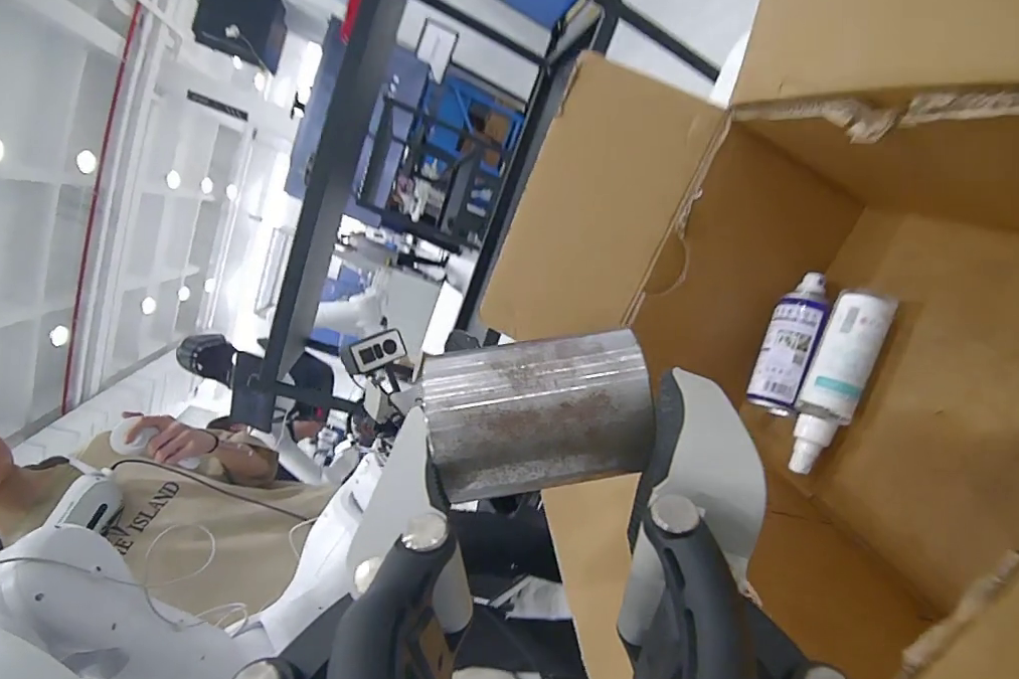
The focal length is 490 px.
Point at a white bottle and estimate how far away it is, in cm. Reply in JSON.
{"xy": [847, 353], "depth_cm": 34.5}
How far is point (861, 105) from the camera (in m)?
0.245
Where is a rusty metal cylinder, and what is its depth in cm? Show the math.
Position in the image: (527, 406)
Opposite edges: (428, 432), (652, 395)
Size in the image = sqrt((652 - 428)^2 + (432 - 395)^2) = 227 px
Real size ≈ 4.9 cm
Distance = focal length * real size / size in the image = 490 * 4.9 / 227 = 10.6 cm
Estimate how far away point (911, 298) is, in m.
0.337
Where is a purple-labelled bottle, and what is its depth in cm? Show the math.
Position in the image: (788, 343)
Opposite edges: (766, 408), (815, 271)
Size in the image = sqrt((815 - 766)^2 + (408 - 271)^2) = 145 px
Real size ≈ 12.0 cm
Distance = focal length * real size / size in the image = 490 * 12.0 / 145 = 40.6 cm
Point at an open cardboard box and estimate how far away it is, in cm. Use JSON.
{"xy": [990, 290], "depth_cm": 29.1}
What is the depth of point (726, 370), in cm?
43.7
